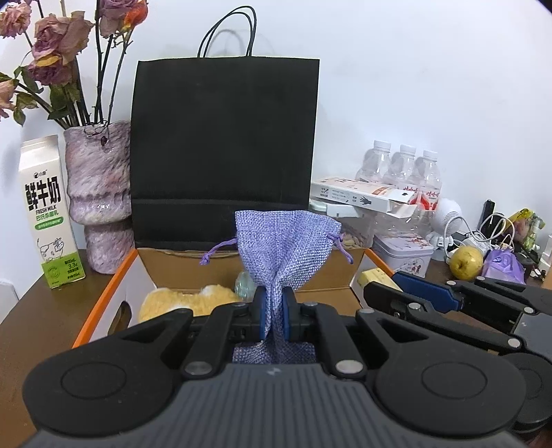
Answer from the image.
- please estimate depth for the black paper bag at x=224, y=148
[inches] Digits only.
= 12.5
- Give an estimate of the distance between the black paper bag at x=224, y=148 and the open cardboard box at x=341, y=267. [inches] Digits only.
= 9.1
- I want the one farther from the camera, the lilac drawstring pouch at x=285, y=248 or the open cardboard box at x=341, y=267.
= open cardboard box
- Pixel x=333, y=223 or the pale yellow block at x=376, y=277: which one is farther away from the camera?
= pixel x=333, y=223
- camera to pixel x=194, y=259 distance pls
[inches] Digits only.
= 12.7
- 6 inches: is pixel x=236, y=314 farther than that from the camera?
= nope
